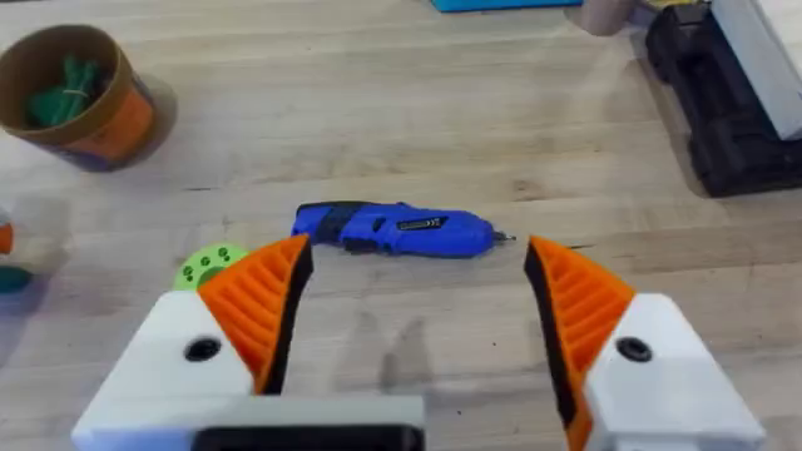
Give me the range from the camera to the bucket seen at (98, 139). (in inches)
around 19.1 in
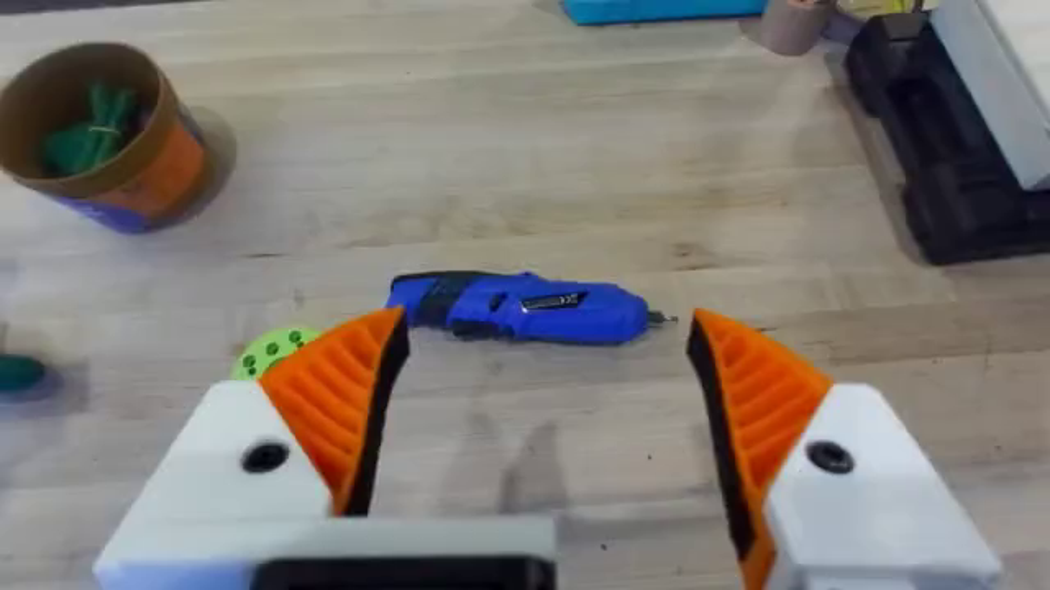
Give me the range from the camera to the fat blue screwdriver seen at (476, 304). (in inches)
around 18.0 in
